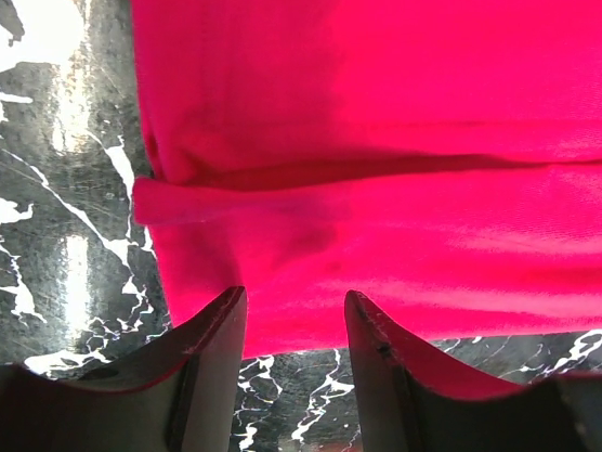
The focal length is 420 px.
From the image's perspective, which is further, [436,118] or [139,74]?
[436,118]

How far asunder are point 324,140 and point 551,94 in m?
0.071

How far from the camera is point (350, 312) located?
0.145 m

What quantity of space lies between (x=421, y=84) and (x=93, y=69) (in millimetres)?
86

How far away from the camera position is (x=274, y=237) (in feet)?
0.465

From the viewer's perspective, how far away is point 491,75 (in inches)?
4.82

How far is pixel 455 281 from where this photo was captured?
0.556 feet

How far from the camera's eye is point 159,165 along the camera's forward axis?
121mm

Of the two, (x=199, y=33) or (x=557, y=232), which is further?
(x=557, y=232)

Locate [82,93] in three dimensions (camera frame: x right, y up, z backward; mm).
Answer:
(-55, 33, -107)

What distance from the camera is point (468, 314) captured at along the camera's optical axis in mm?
184

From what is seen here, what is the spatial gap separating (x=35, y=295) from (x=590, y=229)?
20.8 centimetres

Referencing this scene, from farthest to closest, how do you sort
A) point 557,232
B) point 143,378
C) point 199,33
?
point 557,232 → point 199,33 → point 143,378

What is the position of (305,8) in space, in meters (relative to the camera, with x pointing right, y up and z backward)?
(0.001, 0.052, -0.103)

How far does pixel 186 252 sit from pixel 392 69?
0.279ft

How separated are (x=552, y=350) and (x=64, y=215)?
0.899 feet

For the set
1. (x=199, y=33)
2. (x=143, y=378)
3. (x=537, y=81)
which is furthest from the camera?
(x=537, y=81)

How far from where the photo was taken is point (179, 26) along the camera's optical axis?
0.328 ft

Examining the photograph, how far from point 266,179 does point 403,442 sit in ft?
0.263

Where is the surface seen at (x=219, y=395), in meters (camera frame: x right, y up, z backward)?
(-0.021, -0.043, -0.106)

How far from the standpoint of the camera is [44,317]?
0.154m

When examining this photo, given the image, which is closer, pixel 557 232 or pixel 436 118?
pixel 436 118

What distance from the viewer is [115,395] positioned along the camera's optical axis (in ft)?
0.152
